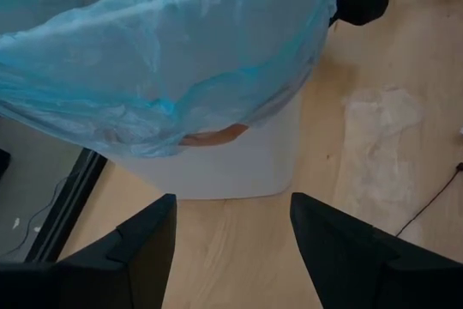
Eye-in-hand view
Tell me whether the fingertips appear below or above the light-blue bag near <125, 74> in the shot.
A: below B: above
A
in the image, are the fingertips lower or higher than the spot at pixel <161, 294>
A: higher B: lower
A
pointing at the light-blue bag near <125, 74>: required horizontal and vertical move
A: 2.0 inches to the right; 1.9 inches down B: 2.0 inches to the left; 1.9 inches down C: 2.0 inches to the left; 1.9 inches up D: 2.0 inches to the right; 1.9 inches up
C
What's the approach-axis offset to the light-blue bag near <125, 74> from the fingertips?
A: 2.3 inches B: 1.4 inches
B
